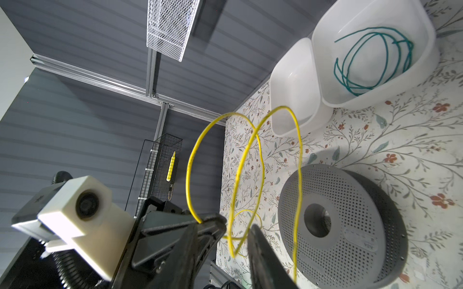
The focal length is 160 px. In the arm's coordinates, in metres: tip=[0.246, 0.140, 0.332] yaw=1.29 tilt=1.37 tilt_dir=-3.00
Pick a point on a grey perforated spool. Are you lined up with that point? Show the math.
Grey perforated spool: at (344, 257)
Spot straight below the gripper: (445, 251)
Gap right in the image ≈ -0.092 m
Gap up in the image ≈ -0.004 m
Image right, in the arm's axes = (cos(yaw), sin(yaw)) = (cos(1.29), sin(1.29)) = (0.277, 0.961)
Image up, in the arm's axes = (-sin(yaw), cos(yaw)) = (-0.961, 0.277)
Move = gap right × image right + gap up × image up = -0.092 × (0.277, 0.961) + (-0.004) × (-0.961, 0.277) = (-0.022, -0.090) m
New position = tip + move = (0.246, 0.140) + (-0.022, -0.090) = (0.224, 0.050) m
Length of the move = √((-0.022)² + (-0.090)²) = 0.093 m
Lined up (within 0.02 m)? 0.093 ≥ 0.02, so no
